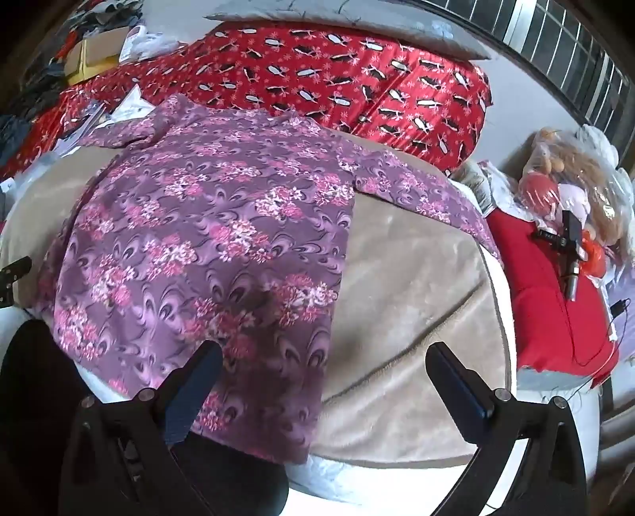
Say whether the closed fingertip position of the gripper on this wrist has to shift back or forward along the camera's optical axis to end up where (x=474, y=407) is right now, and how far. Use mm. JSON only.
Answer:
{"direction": "back", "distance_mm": 70}

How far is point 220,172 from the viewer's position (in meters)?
0.30

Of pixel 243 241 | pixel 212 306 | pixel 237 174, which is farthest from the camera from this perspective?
pixel 237 174

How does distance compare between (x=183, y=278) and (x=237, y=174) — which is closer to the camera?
(x=183, y=278)

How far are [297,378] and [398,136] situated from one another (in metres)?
0.57

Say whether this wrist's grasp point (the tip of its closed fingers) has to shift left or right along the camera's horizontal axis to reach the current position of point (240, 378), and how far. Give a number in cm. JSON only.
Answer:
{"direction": "left", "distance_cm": 6.7}

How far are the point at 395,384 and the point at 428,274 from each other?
0.14 meters

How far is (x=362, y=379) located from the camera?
193mm

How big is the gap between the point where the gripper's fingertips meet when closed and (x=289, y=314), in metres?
0.08

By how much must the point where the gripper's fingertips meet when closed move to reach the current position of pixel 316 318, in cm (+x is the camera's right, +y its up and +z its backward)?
(-0.6, -0.5, -8.0)

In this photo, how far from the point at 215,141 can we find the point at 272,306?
1.073 feet

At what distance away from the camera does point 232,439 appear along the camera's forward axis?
0.15 m

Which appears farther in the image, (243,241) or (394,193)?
(394,193)

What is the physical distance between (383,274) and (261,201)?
16.6 cm

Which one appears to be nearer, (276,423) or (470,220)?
(276,423)

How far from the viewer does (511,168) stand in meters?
0.69

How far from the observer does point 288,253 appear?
0.810ft

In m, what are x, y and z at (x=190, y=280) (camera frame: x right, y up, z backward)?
(-0.123, -0.009, -0.204)

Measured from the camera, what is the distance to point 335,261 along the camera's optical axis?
0.25m

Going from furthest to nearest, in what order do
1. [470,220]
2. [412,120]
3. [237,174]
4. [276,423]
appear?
[412,120] → [470,220] → [237,174] → [276,423]

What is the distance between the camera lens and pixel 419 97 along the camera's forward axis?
1.392ft

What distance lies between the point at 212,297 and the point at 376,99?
0.54 m

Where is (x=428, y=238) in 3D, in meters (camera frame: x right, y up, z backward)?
(0.144, 0.044, -0.308)

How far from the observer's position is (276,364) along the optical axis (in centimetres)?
18.4

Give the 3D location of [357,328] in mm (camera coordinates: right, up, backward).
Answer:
(32, -52, -218)

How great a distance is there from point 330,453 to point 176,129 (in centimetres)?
57.4

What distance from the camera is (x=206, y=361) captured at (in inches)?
3.49
